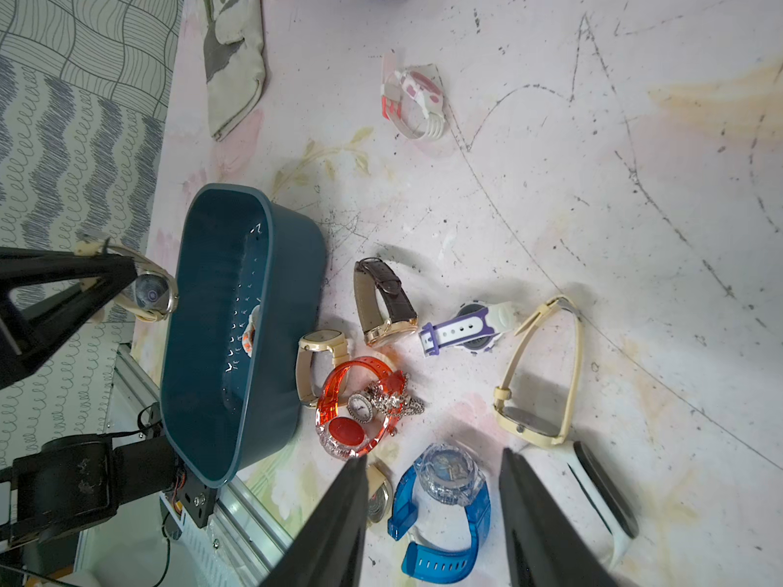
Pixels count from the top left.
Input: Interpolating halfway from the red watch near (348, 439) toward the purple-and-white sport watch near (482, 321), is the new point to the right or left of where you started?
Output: right
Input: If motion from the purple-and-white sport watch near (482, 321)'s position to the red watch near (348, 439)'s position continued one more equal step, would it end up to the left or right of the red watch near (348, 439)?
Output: left
